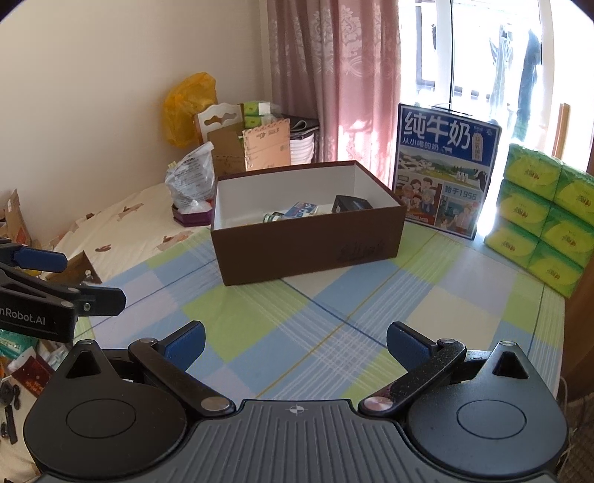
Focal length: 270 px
1. Please report the distance between the lens and the blue milk carton seen at [446, 171]. (Unit: inches)
19.9
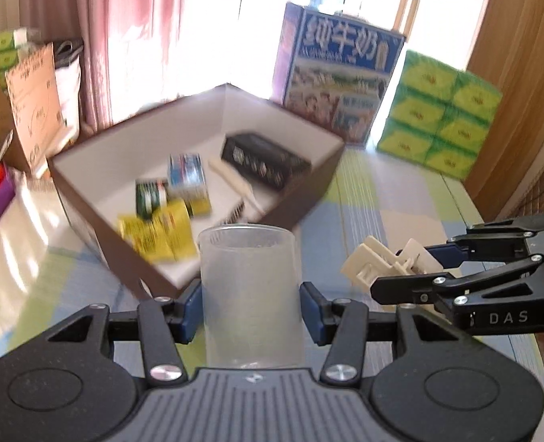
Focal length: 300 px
2. Please report the distance between the lens and the black carton seen at [263, 161]. (Unit: inches)
16.9
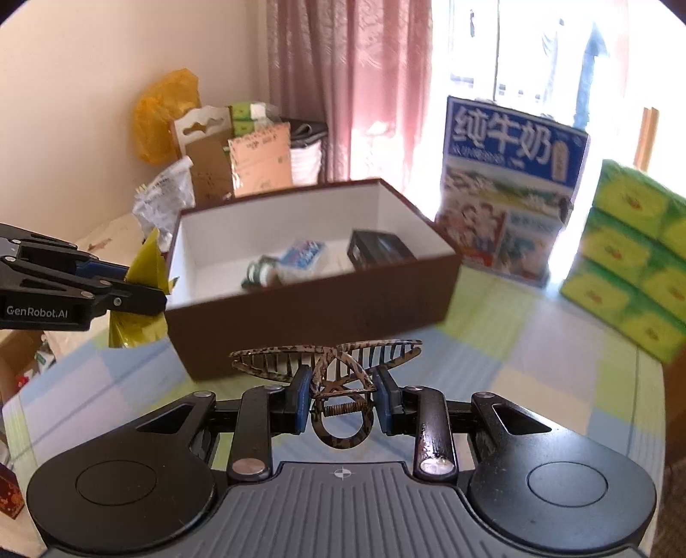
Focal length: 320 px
3. Please report the distance between the lens and the brown box seen at [309, 309]. (Unit: inches)
13.0
